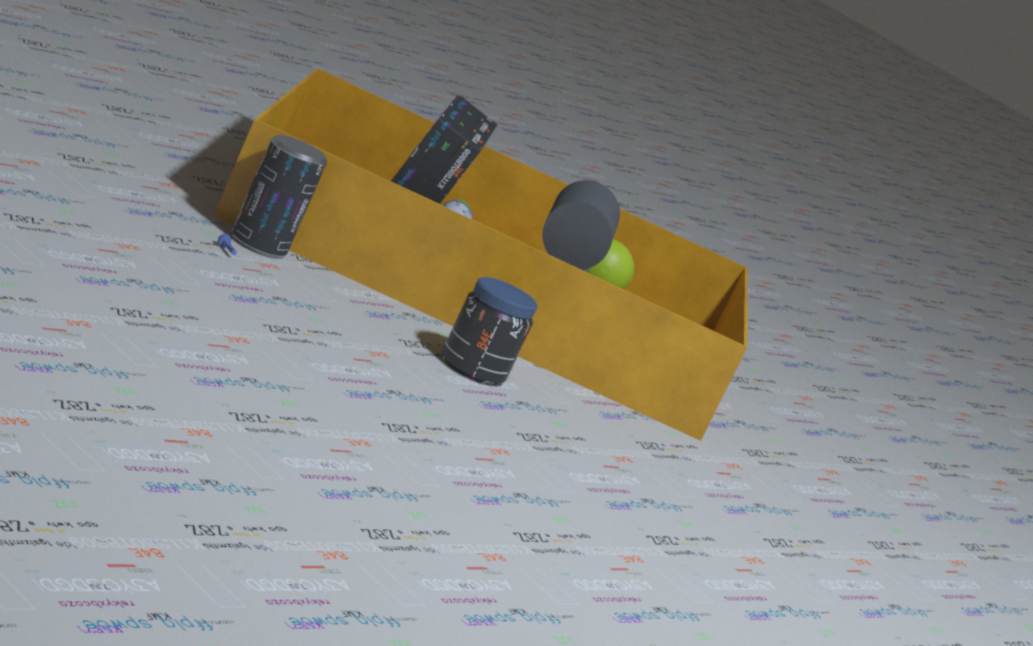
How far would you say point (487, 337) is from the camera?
2.539m

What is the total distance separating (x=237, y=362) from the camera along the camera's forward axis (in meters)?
2.292

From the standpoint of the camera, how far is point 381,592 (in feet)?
6.365

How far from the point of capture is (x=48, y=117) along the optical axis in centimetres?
278.1

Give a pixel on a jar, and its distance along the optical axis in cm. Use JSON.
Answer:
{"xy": [490, 331], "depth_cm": 253.7}

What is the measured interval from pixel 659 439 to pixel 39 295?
0.746 metres

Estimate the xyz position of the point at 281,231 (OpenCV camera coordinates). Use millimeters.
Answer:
(-256, -100, 2637)

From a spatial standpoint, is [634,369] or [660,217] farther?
[660,217]

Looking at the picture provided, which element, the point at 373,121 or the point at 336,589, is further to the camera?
the point at 373,121

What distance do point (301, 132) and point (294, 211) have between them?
46.0 cm

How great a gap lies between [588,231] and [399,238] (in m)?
0.212

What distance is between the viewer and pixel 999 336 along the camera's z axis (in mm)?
4021

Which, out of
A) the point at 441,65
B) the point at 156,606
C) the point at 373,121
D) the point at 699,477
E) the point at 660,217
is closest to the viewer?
the point at 156,606

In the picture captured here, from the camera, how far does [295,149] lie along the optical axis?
103.08 inches

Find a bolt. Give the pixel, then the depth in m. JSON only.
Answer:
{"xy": [226, 243], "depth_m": 2.598}

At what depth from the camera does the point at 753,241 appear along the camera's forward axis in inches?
152.29

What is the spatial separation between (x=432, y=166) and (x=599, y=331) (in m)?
0.264

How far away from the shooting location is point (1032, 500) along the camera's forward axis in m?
3.113

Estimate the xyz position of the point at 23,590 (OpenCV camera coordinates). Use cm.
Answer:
(-34.1, 18.5, 167.6)
